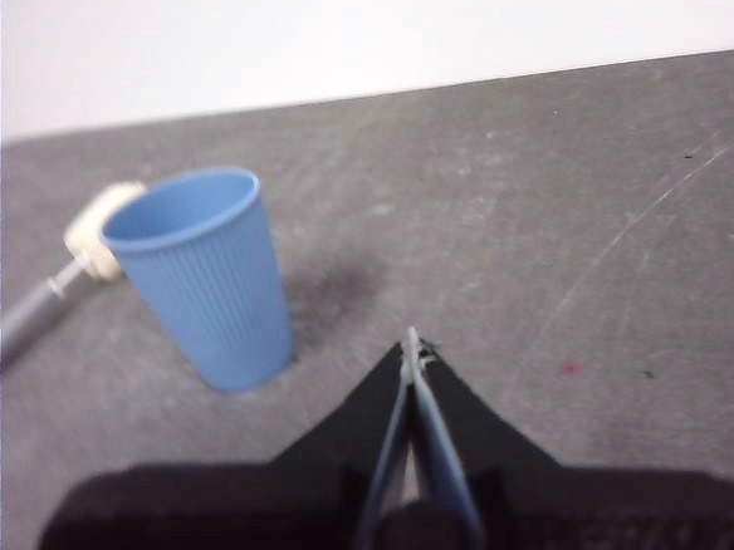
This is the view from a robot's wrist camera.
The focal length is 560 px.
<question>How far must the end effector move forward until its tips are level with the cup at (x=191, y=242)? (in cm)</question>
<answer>About 13.4 cm.</answer>
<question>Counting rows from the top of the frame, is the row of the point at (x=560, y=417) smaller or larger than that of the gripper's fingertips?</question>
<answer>Larger.</answer>
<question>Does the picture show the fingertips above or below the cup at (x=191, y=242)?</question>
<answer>Below.</answer>
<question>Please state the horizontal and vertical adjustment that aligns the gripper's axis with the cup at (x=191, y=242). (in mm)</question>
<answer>Left 103 mm / down 22 mm.</answer>
